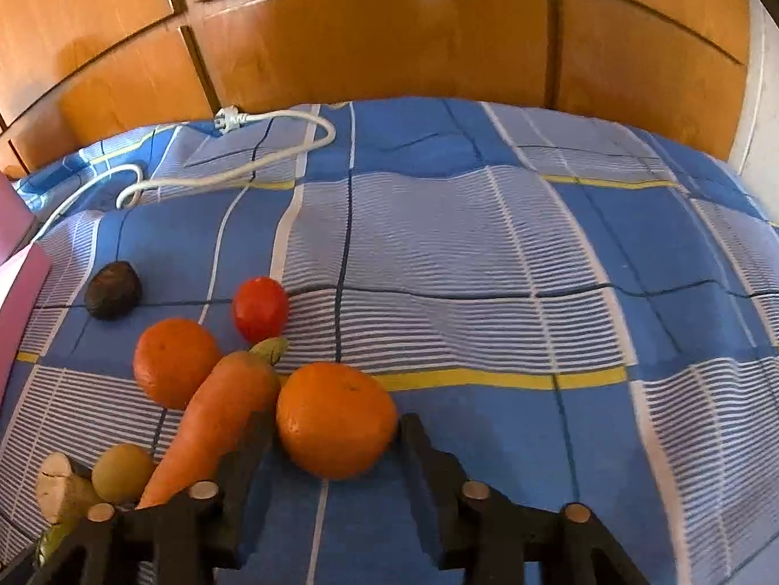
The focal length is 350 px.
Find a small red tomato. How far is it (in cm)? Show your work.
Position in the image: (261, 301)
Edges: (233, 318), (288, 299)
Size in the image = sqrt((288 - 233)^2 + (318 - 299)^2) = 58 px
Physical size ≈ 2.6 cm
Depth = focal length * physical size / size in the image = 350 * 2.6 / 58 = 15.7 cm
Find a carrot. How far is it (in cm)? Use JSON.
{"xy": [242, 387], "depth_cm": 12.2}
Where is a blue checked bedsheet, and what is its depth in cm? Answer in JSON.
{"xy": [581, 301], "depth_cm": 14.3}
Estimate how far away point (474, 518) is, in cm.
7.1
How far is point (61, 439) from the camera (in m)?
0.144
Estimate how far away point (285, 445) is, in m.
0.108
